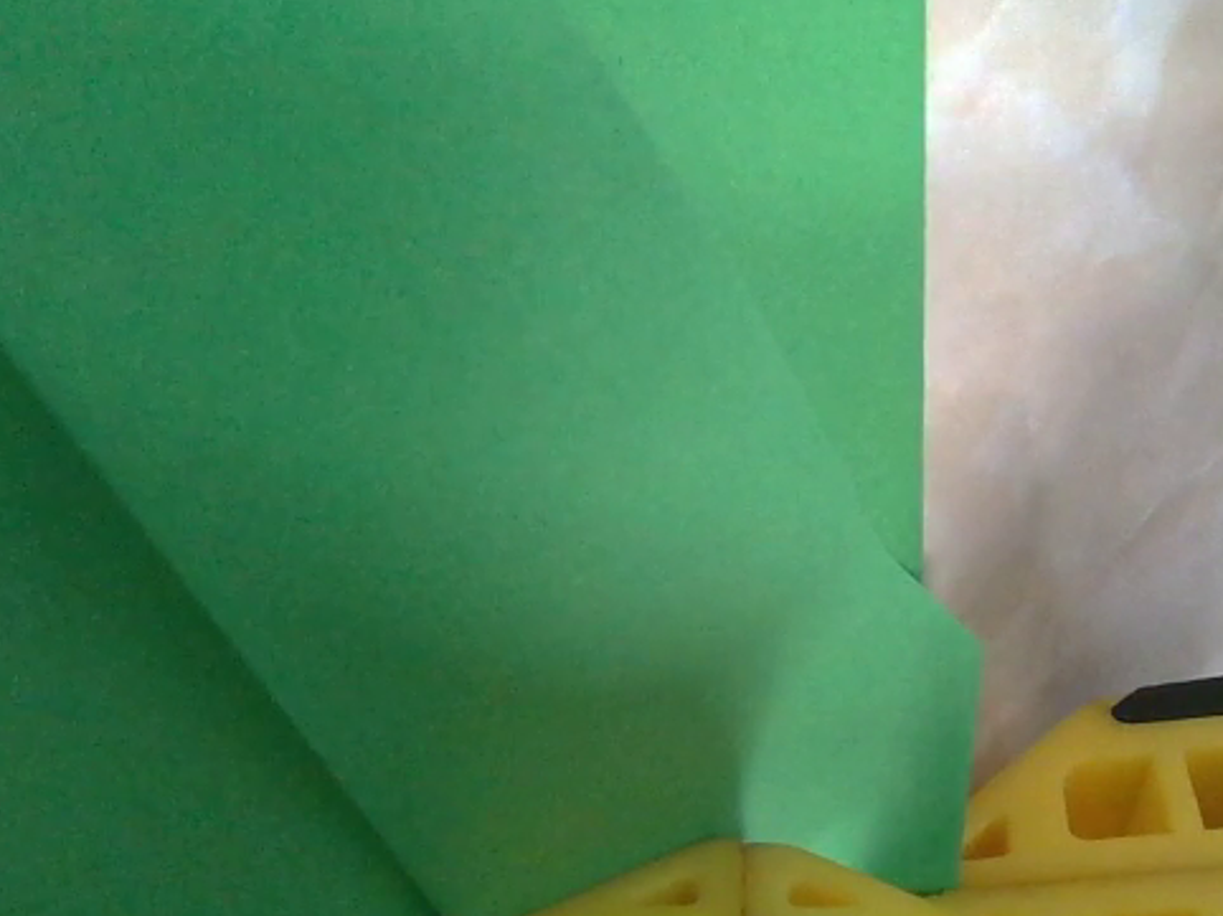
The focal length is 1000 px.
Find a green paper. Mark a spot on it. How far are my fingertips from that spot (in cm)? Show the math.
Where the fingertips would meet: at (742, 895), depth ≈ 9.4 cm
Green paper: at (336, 249), depth ≈ 5.4 cm
Forward = object depth - fingertip depth = 5.4 - 9.4 = -4.0 cm
Right of the fingertips ≈ -2.2 cm
Down from the fingertips ≈ -5.0 cm
Total distance = sqrt(forward^2 + right^2 + down^2) = sqrt((-4.0)^2 + (-2.2)^2 + (-5.0)^2) = 6.8 cm
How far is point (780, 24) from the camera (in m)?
0.071
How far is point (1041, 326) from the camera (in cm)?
10.5
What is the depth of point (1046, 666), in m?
0.126
